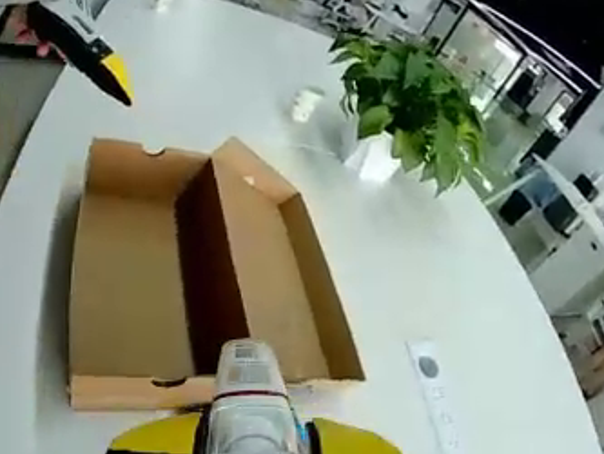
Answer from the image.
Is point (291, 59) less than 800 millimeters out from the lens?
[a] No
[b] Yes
a
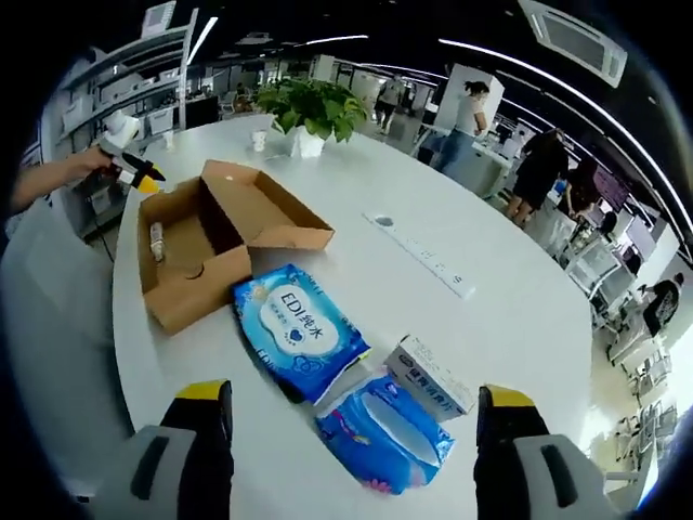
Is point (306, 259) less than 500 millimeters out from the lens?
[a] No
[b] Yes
b
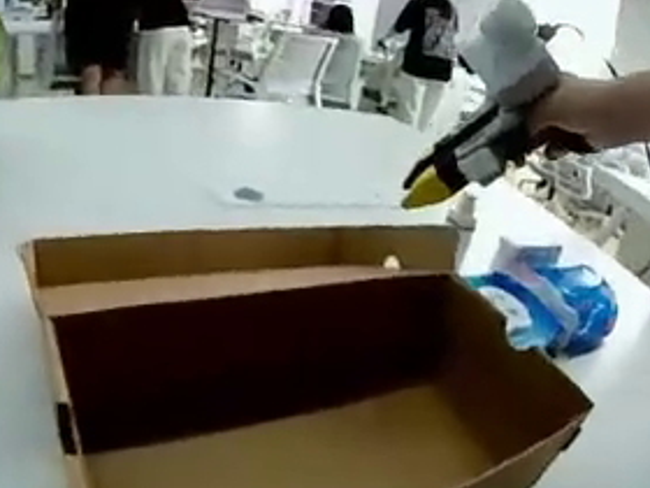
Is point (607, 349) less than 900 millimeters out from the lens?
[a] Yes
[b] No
a
